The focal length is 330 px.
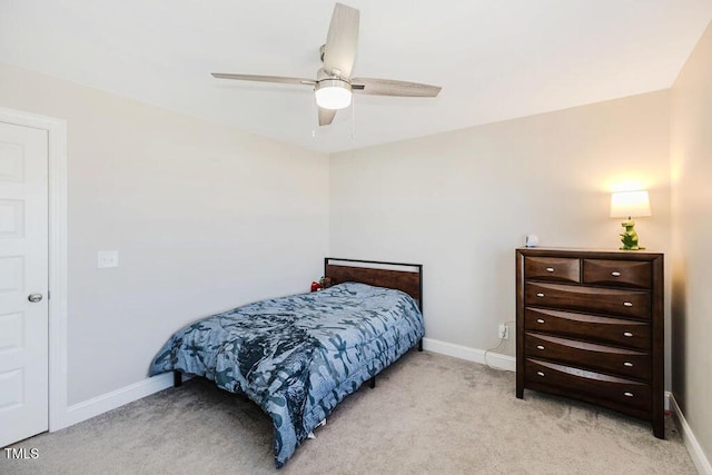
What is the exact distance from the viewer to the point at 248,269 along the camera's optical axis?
356cm

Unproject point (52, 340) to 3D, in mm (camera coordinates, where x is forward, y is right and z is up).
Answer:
(2279, -2093, -714)

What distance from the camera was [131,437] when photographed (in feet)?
7.20

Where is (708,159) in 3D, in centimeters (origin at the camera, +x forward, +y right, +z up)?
(179, 190, 42)

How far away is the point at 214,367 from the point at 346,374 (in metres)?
0.98

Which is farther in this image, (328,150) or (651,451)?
(328,150)

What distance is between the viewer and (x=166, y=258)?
9.45 feet

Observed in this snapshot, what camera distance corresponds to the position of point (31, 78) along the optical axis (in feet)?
7.19

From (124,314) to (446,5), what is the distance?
3.03 m

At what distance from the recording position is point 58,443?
2137 mm

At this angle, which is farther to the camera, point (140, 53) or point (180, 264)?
point (180, 264)

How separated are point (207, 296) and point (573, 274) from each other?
3133mm

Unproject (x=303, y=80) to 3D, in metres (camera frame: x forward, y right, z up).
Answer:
(1.69, -0.27, 0.80)

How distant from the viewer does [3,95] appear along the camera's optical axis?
2.09m

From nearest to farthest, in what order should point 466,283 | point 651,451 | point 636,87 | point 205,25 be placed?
point 205,25
point 651,451
point 636,87
point 466,283

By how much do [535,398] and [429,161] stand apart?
97.4 inches

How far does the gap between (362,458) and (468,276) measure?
6.84ft

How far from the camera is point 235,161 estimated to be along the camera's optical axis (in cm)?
341

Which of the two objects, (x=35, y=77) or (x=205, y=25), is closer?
(x=205, y=25)

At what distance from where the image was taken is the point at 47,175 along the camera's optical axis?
2260 millimetres

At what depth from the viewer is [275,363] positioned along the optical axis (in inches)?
82.6

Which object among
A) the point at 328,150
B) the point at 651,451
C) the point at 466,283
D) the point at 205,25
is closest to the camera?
the point at 205,25

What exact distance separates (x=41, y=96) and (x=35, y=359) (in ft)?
5.84
